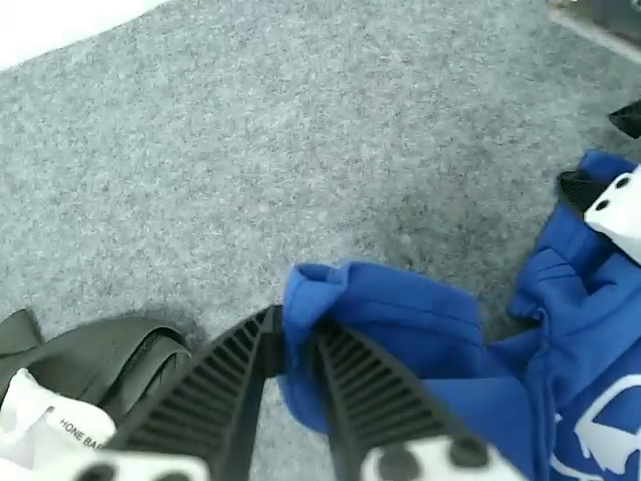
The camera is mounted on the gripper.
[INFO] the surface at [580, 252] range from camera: 19.2cm
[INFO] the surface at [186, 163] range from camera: 27.9cm
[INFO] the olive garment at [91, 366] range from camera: 23.2cm
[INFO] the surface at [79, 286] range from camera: 27.2cm
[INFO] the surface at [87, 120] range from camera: 30.4cm
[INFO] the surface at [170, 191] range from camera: 27.6cm
